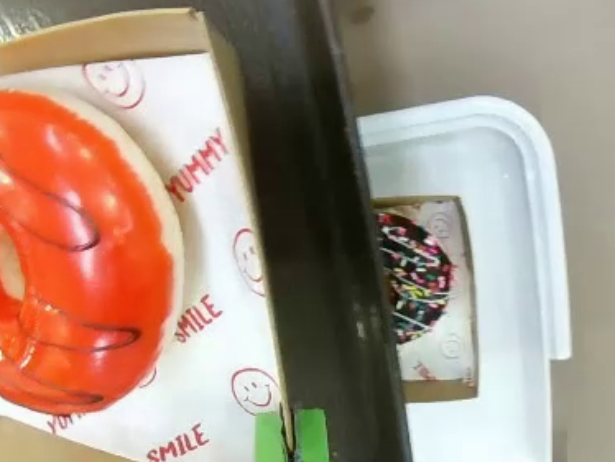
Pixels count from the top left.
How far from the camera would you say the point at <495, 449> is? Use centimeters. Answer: 42.5 centimeters
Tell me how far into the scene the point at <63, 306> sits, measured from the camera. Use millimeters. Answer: 129 millimeters
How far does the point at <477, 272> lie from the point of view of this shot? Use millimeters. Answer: 395 millimeters
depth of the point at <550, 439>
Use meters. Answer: 0.398 meters
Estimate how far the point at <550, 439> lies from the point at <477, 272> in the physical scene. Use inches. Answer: 5.5 inches
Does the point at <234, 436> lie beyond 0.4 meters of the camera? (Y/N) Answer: N
